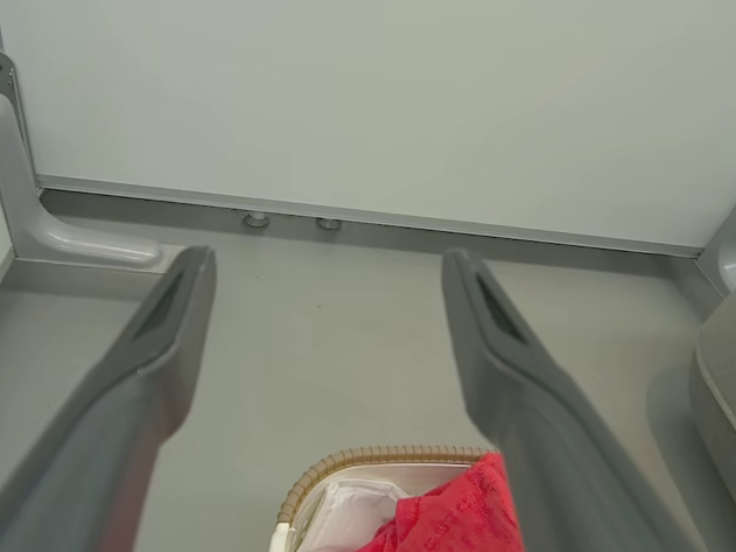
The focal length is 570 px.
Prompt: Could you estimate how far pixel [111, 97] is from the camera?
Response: Approximately 60.4 cm

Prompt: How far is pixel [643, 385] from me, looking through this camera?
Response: Approximately 75.1 cm

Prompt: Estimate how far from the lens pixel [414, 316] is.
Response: Approximately 75.2 cm

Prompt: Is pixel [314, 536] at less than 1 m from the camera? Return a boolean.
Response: True

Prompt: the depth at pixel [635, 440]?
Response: Approximately 68.1 cm

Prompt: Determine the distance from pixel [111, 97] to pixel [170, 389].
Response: Approximately 62.5 cm

